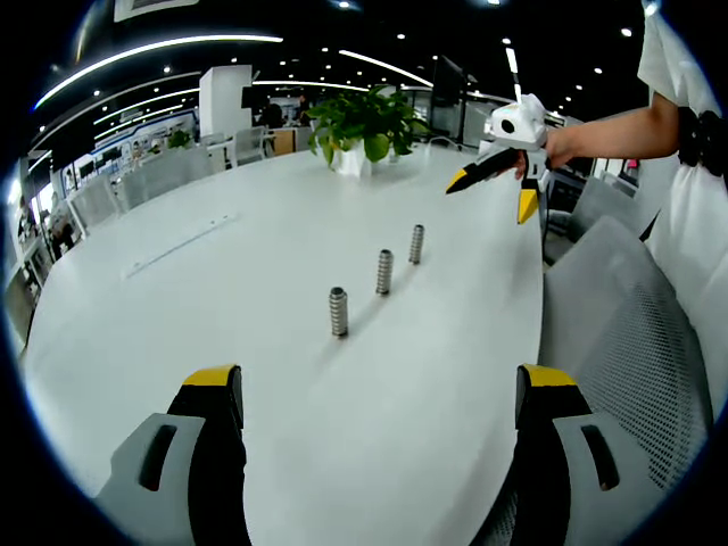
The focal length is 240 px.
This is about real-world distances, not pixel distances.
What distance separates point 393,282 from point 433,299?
0.057 meters

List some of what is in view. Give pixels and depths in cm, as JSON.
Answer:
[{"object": "plant", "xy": [366, 124], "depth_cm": 58.0}]

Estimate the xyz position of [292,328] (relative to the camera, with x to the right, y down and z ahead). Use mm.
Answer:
(-85, 64, 235)

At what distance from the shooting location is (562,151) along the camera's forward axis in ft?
0.848

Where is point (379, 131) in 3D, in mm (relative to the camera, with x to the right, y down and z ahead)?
(14, -381, 605)

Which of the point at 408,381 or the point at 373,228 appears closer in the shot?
the point at 408,381

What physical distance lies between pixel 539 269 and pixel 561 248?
1127 mm

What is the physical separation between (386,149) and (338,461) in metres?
0.688

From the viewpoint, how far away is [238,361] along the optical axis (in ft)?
0.631

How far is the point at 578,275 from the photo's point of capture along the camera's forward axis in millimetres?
253

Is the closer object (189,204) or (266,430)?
(266,430)

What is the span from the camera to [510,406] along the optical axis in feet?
0.543

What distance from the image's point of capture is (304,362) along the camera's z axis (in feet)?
0.667

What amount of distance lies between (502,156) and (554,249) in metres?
1.153

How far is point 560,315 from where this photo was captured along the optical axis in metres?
0.254

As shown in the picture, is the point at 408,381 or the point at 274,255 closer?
the point at 408,381

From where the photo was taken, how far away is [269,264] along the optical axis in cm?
32.3

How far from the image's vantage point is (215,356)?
191mm
